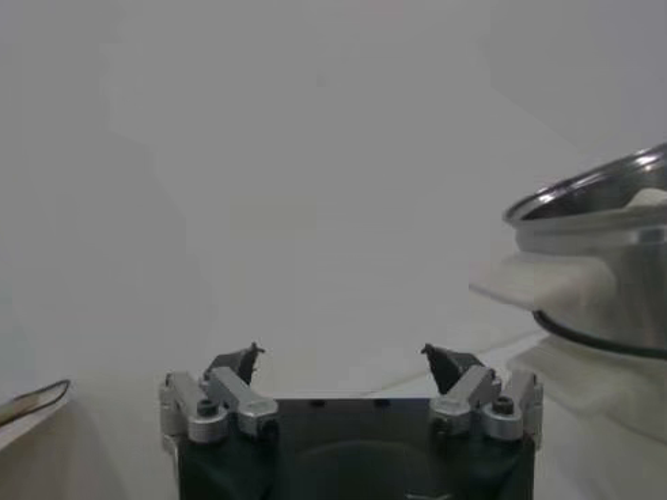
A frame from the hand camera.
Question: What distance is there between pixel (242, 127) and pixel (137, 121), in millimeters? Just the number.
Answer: 130

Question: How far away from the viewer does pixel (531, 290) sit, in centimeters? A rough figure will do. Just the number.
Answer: 24

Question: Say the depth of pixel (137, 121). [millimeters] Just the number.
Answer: 555

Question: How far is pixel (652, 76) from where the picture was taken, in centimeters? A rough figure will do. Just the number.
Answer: 65

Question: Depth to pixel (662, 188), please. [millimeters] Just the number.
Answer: 331

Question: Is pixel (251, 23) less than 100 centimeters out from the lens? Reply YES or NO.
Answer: YES

